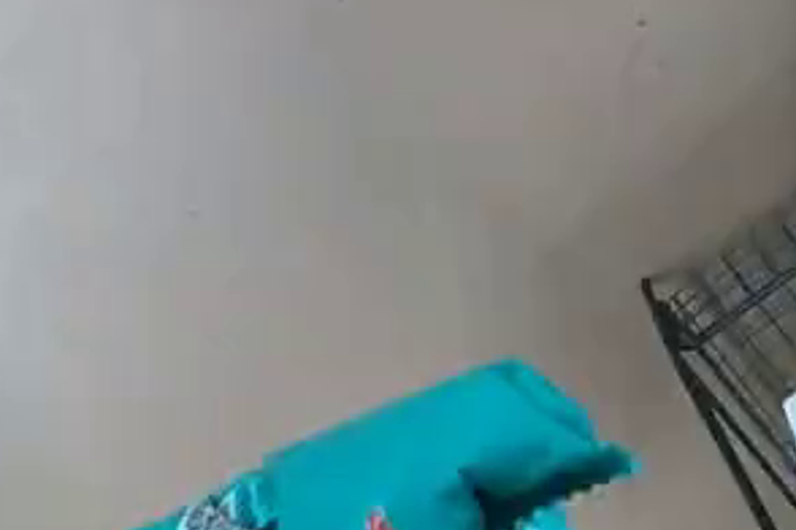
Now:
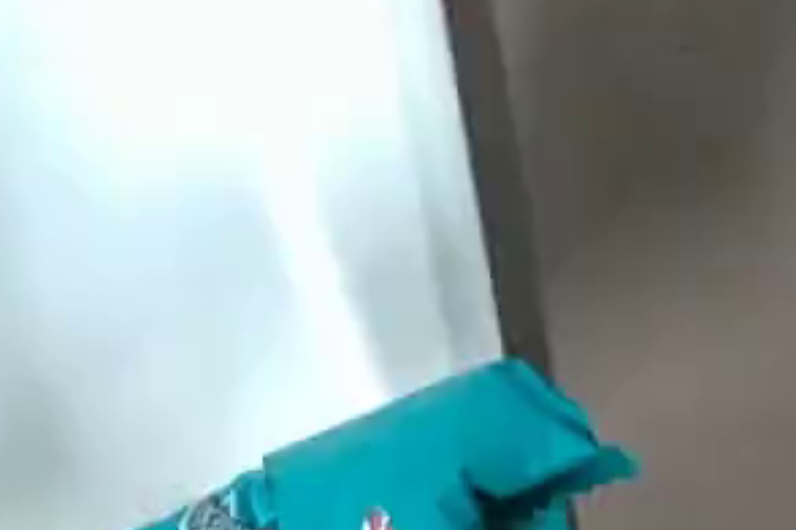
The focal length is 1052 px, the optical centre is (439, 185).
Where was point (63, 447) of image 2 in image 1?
out of view
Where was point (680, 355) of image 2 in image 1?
[319, 165]
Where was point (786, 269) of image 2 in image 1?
[379, 128]
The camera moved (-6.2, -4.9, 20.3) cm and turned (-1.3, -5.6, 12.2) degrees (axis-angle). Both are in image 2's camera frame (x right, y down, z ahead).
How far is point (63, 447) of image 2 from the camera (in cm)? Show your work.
Match in image 1: out of view, so can't triangulate
Estimated depth ≈ 24.9 cm
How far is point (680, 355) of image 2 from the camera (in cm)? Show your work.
Match in image 1: (319, 165)
Lens distortion: small
Corrected for the turn = (319, 165) rotated by (1.3, 5.6, -12.2) degrees = (418, 156)
Parallax in x = 418 − 680 = -262 px
Pixels from centre = 418 − 439 = -21 px
Depth = (focal length × move right − pixels from centre × move ahead) / parallax = (1052 × (-6.2) − (-21) × 20.3) / (-262) = (-6522.4 − (-426.3)) / (-262) = -6096.1 / (-262) = 23.3 cm
